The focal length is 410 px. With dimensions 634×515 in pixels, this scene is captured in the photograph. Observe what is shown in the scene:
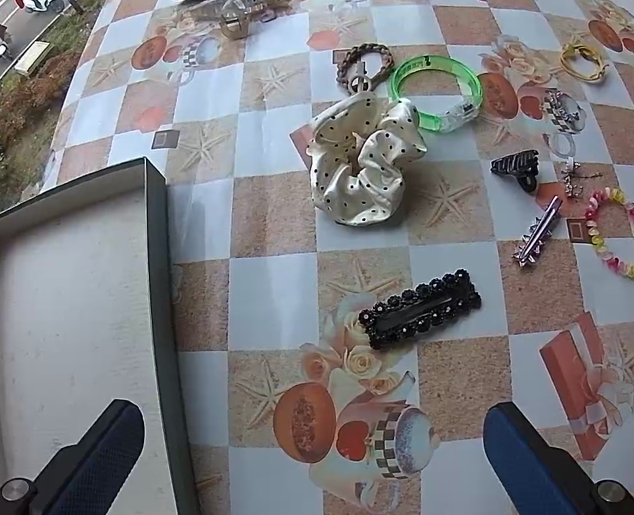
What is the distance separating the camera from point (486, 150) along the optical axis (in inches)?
11.72

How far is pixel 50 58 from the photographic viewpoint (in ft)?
5.57

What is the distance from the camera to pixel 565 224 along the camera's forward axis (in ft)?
0.89

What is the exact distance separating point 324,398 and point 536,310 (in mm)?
161

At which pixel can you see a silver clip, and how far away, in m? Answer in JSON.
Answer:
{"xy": [536, 231], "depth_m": 0.264}

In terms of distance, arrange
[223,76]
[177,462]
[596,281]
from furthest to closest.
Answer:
[223,76], [596,281], [177,462]

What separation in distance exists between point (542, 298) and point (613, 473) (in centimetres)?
14.7

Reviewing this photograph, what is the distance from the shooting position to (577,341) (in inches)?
9.58

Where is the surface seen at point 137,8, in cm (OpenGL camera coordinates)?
(-23.1, 33.1, -42.2)

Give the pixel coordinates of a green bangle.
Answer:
(437, 91)

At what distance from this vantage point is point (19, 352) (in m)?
0.29

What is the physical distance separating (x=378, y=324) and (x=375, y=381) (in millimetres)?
38

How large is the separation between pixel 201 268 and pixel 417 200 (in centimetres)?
16.8

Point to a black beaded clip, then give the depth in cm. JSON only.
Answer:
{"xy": [419, 308], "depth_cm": 26.2}

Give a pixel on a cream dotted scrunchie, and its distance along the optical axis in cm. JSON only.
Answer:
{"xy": [364, 160], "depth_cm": 27.1}

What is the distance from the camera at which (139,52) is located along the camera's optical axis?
1.273 feet

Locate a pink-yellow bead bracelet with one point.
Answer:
(620, 241)

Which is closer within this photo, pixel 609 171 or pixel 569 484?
pixel 569 484

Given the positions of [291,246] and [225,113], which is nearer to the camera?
[291,246]

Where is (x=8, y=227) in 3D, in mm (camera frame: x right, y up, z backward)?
(-307, 36, -318)

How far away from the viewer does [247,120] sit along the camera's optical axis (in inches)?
13.20

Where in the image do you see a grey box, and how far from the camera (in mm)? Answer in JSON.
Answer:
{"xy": [70, 356], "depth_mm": 282}

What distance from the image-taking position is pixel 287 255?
0.29 meters
